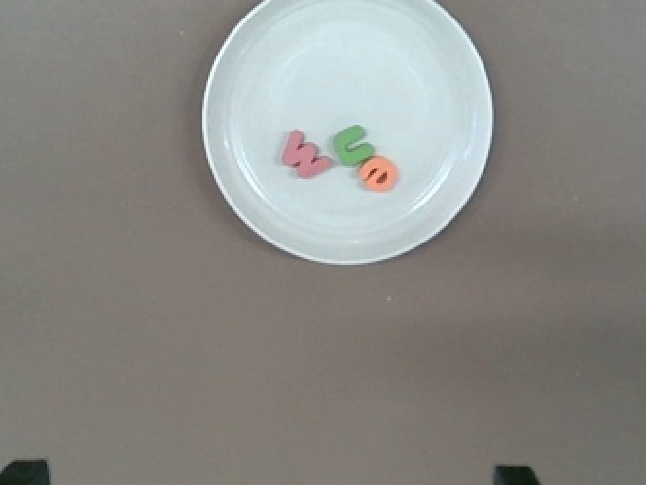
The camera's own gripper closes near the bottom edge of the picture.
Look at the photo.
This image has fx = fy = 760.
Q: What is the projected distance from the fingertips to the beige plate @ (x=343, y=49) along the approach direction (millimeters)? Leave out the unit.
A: 375
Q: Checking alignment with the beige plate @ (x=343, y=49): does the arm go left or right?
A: right
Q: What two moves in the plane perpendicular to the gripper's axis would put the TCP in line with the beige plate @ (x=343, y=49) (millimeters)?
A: right by 25, up by 126
